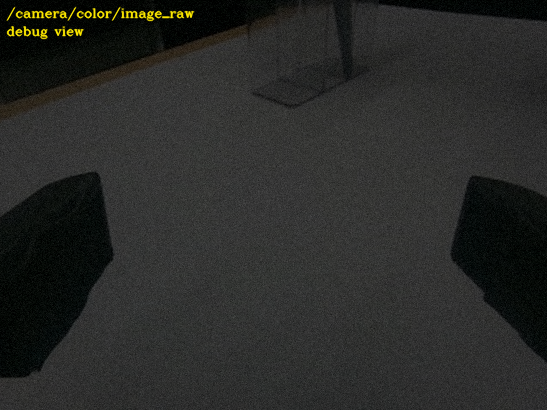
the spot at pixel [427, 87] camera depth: 0.37 m.
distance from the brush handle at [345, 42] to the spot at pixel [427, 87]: 0.09 m.
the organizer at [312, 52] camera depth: 0.33 m.
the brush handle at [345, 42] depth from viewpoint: 0.36 m.
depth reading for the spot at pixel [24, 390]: 0.15 m.
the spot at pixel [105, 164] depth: 0.28 m.
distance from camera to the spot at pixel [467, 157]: 0.27 m.
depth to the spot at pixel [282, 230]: 0.22 m.
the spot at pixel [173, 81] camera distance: 0.42 m.
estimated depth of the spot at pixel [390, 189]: 0.25 m.
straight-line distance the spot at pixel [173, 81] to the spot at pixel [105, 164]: 0.17 m.
